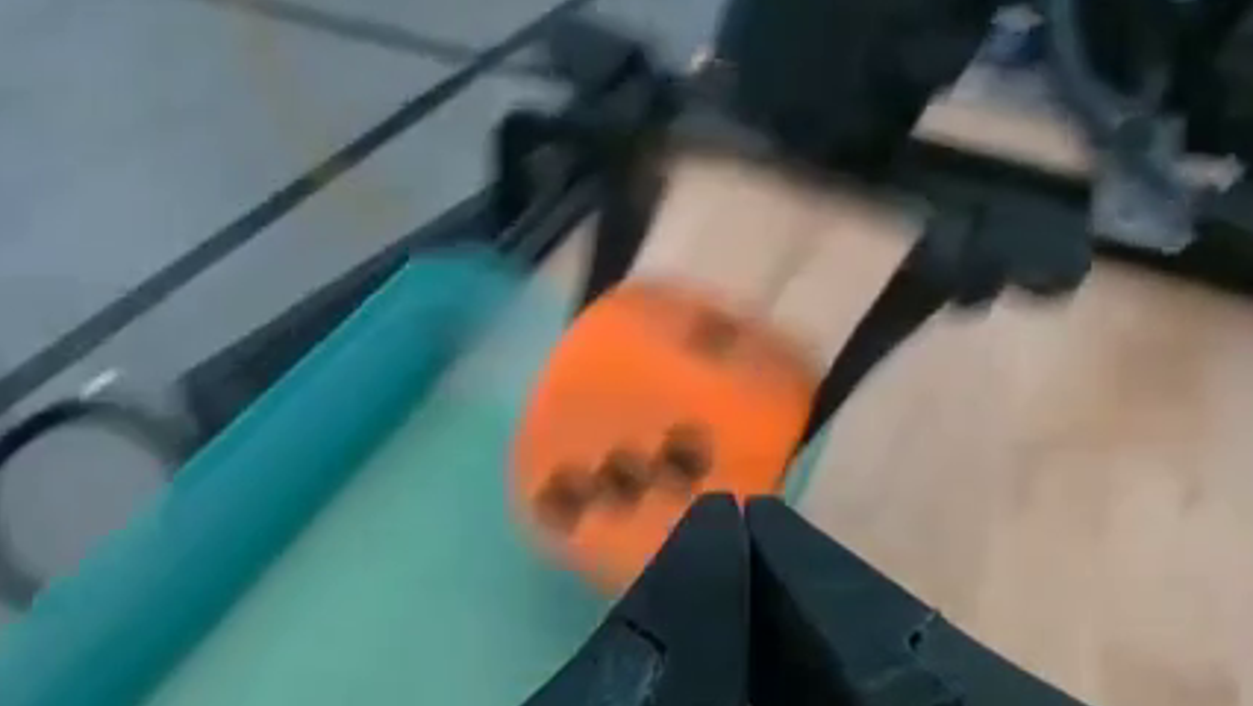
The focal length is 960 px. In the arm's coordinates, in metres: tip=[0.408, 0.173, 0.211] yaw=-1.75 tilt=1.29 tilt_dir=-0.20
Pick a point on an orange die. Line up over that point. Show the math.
Orange die: pixel (660, 425)
Spot straight below the gripper: below the picture
Error right in the picture ≈ -0.001 m
Error up in the picture ≈ 0.131 m
Picture right, in the arm's axes = (cos(yaw), sin(yaw)) = (cos(-1.75), sin(-1.75)) = (-0.178, -0.984)
Picture up, in the arm's axes = (-sin(yaw), cos(yaw)) = (0.984, -0.178)
Move = error right × picture right + error up × picture up = -0.001 × (-0.178, -0.984) + 0.131 × (0.984, -0.178) = (0.129, -0.022) m
New position = tip + move = (0.408, 0.173) + (0.129, -0.022) = (0.537, 0.151) m
Distance to move = √(0.129² + (-0.022)²) = 0.131 m
Already lined up (within 0.02 m)? 0.131 ≥ 0.02, so no
